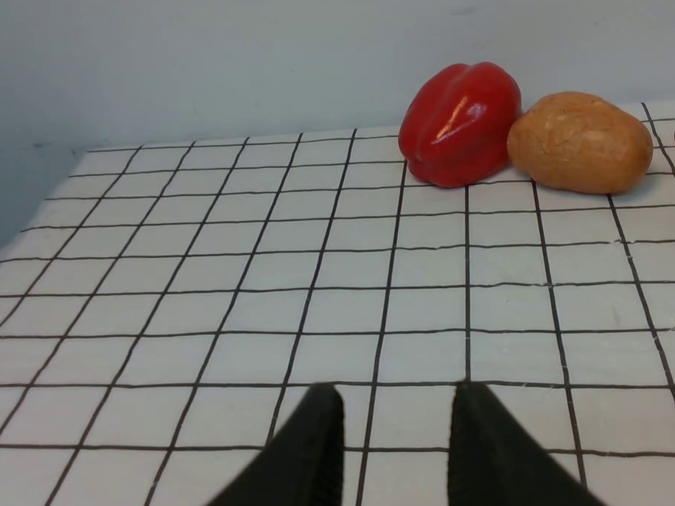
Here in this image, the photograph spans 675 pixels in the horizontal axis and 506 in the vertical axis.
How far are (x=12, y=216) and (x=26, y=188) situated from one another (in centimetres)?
4.3

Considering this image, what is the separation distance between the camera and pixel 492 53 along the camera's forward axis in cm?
52.5

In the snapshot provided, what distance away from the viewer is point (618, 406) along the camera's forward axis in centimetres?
29.8

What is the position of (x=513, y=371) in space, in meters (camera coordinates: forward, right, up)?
(0.325, 0.087, -0.059)

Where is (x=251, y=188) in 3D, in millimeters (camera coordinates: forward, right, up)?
(515, -65, 49)

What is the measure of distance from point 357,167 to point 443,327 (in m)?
0.196

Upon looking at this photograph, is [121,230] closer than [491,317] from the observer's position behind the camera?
No

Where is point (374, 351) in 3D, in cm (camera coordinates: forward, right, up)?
(35.2, 2.0, -5.3)

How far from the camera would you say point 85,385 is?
1.198ft

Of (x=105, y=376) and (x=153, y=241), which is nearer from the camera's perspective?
(x=105, y=376)

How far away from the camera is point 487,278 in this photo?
1.265 ft

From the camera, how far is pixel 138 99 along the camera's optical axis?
23.10 inches

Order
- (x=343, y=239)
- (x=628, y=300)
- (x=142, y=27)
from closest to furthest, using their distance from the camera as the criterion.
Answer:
(x=628, y=300)
(x=343, y=239)
(x=142, y=27)

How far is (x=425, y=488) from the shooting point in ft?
0.920

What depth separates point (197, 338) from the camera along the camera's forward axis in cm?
38.3

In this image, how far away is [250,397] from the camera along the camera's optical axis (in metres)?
0.339

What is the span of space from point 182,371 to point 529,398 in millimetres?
182

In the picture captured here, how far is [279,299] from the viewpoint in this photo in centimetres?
40.0

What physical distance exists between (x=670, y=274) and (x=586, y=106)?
0.401 ft

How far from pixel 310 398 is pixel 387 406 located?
0.723ft

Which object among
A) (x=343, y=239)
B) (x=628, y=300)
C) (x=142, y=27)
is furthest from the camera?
(x=142, y=27)

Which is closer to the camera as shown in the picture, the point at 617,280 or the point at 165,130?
the point at 617,280

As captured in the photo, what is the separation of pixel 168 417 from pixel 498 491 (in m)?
0.283
